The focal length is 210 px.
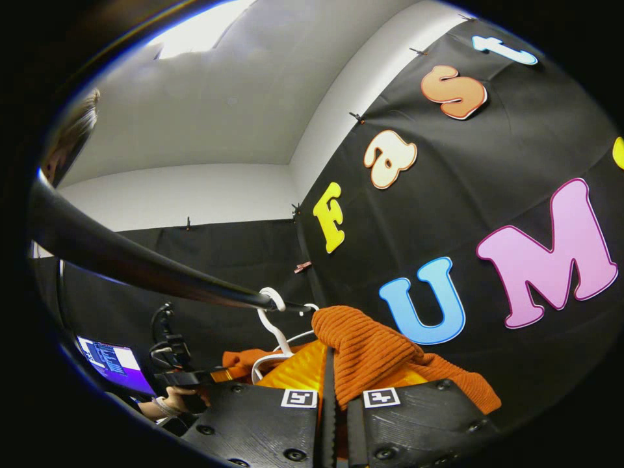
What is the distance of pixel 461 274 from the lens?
420mm

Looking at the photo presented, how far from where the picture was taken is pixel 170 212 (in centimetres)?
154.7

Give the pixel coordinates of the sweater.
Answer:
(368, 351)

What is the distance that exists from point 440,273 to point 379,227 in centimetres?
28.7

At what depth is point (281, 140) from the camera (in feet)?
6.958

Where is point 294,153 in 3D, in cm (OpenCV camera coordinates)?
(-22.9, -109.5, 233.4)

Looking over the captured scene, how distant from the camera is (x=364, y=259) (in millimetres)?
767

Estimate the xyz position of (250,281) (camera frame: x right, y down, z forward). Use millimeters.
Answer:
(-336, 287, 1061)

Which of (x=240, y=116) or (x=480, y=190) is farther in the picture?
(x=240, y=116)

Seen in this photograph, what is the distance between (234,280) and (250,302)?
96.6 cm

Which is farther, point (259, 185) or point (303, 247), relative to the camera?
point (259, 185)

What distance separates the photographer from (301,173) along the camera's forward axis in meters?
2.114

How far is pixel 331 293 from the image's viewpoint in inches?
38.14

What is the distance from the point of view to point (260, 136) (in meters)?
1.985

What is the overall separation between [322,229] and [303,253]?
0.272 metres

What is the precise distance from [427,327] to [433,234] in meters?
0.323

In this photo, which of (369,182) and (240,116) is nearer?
(369,182)

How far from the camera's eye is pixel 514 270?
0.285m
